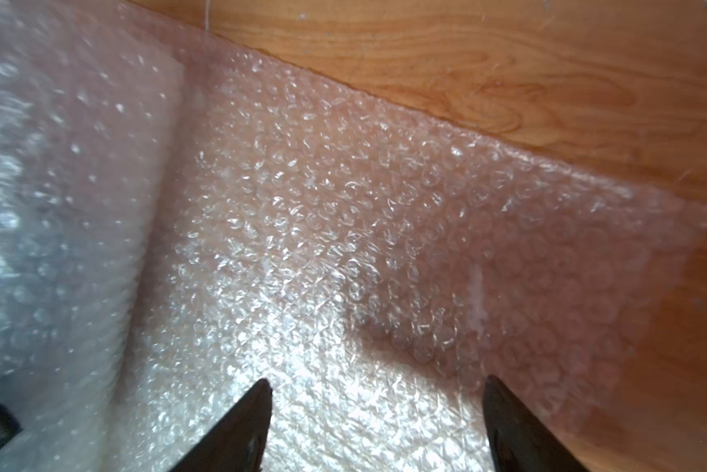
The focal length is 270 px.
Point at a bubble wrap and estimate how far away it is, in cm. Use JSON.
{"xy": [380, 258], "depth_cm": 12.6}
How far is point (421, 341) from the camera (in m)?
0.12
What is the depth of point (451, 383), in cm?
11.7
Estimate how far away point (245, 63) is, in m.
0.14
